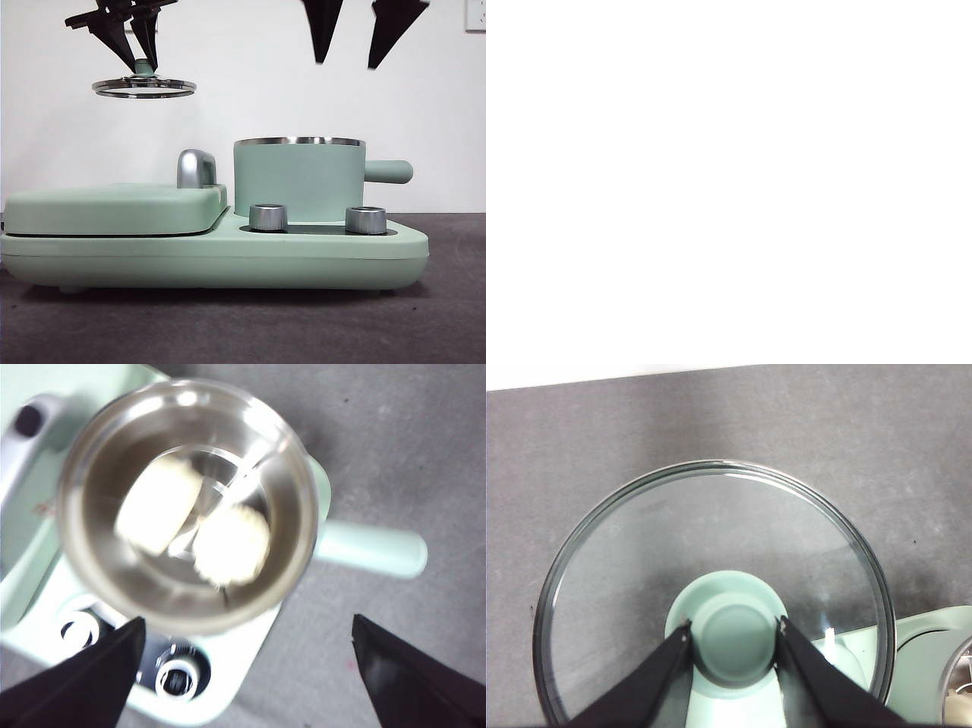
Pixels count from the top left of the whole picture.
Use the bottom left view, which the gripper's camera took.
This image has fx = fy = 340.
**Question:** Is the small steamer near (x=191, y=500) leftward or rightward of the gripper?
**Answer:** left

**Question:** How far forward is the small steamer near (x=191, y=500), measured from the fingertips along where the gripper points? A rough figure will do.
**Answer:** around 11 centimeters

